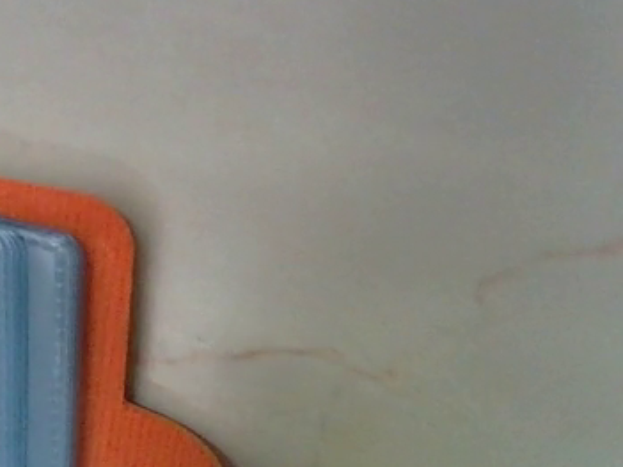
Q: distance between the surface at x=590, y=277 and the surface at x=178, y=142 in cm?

5.1 centimetres

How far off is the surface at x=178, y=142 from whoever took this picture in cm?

8.8 centimetres

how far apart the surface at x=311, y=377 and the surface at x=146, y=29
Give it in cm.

4.9 centimetres

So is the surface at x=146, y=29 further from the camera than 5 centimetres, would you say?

yes

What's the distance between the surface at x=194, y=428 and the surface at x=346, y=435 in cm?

2.2 centimetres

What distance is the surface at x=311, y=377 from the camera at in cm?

9.3 centimetres

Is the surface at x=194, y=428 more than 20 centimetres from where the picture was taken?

no

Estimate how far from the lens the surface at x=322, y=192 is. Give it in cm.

8.7 centimetres

